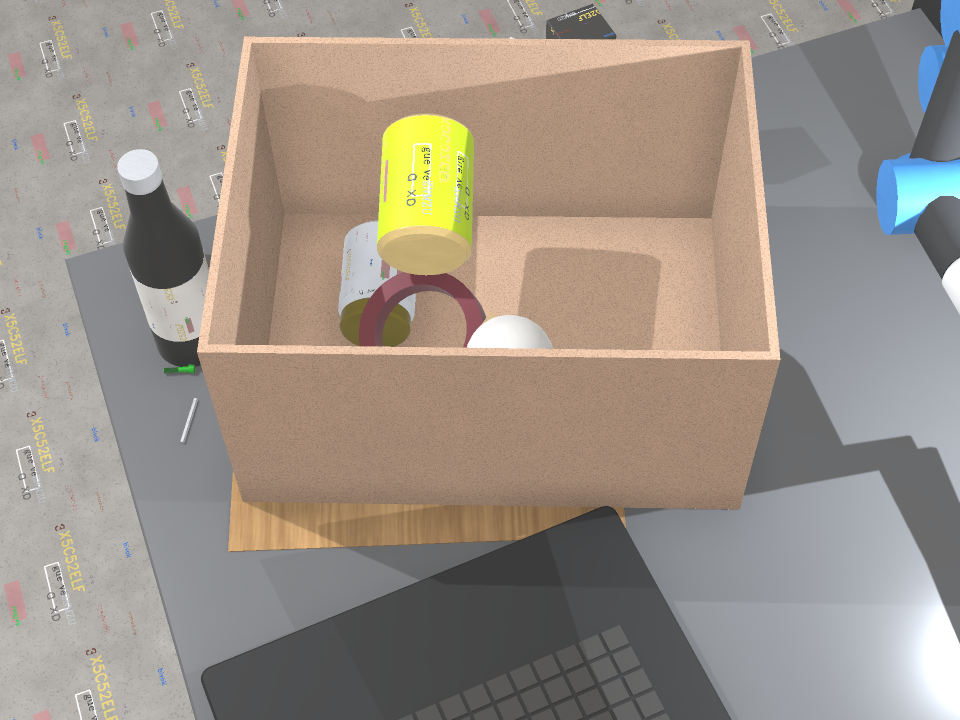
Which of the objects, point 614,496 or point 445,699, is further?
point 614,496

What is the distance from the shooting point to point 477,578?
3.924 ft

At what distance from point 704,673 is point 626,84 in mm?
471

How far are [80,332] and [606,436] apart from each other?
133.6cm

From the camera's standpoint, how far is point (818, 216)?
1401 millimetres

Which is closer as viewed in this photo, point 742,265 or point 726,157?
point 742,265

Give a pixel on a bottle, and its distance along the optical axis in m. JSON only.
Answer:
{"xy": [163, 260], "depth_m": 1.200}

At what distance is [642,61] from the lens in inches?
48.46

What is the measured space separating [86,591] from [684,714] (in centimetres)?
114.8

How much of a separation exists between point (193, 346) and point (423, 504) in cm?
23.9

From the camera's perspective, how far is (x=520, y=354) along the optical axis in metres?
1.060

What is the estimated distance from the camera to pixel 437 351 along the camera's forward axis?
3.485ft

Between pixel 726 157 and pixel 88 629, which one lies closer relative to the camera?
pixel 726 157

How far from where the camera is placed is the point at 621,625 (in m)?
1.173

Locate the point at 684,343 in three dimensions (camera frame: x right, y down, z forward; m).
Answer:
(0.175, -0.014, 1.323)

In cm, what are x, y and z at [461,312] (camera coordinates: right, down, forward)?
(-1.6, -4.1, 134.4)

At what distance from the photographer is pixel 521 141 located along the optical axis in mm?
1315

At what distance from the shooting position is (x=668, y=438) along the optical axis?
1147mm
